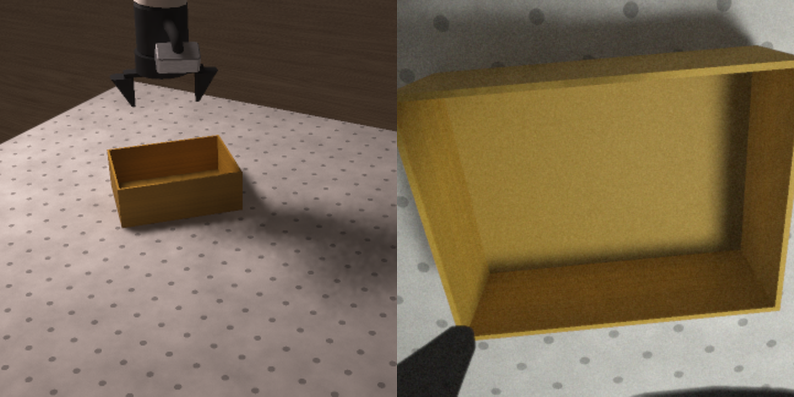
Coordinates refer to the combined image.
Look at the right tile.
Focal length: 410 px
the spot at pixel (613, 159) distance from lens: 0.245 m.
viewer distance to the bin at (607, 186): 0.253 m.
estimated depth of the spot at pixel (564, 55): 0.223 m.
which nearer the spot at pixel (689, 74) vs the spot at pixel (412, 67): The spot at pixel (689, 74).
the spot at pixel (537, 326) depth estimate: 0.228 m.
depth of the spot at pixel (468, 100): 0.231 m.
